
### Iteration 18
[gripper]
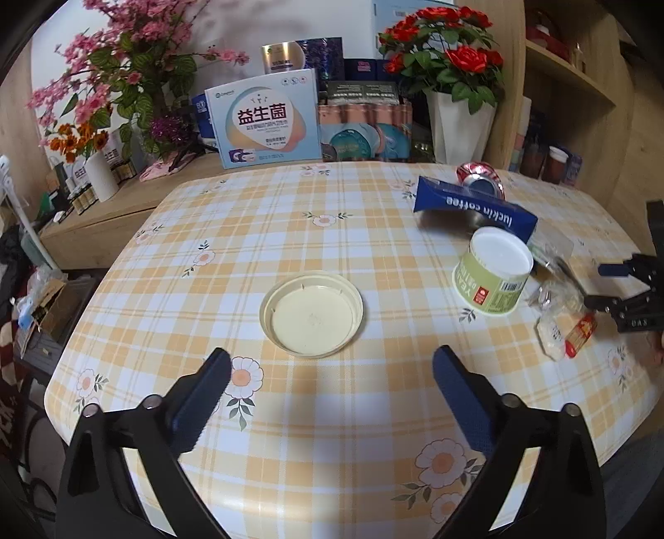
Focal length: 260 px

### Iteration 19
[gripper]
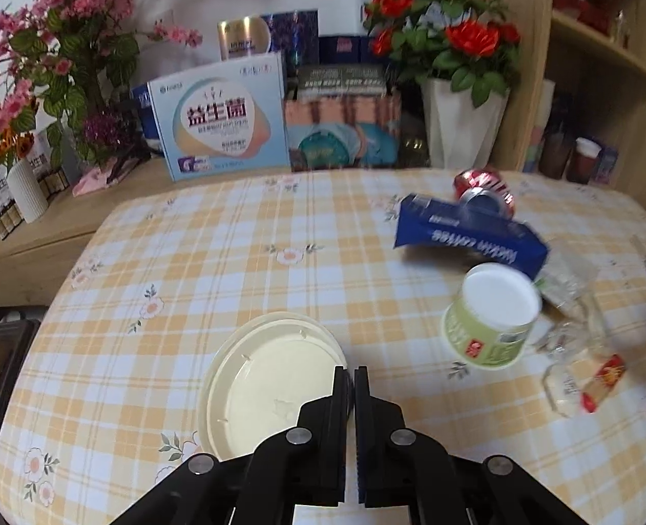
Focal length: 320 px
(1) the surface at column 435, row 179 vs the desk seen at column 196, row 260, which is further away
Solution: surface at column 435, row 179
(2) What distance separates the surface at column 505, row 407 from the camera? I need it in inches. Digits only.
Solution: 7.9
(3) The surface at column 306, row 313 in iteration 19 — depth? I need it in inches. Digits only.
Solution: 11.5
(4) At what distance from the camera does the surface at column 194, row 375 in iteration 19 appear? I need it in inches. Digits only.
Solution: 9.7
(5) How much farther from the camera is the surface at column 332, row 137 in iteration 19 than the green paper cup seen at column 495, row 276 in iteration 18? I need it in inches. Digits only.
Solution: 12.4
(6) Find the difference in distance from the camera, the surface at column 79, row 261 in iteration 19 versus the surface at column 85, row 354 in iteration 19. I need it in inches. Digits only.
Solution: 5.3
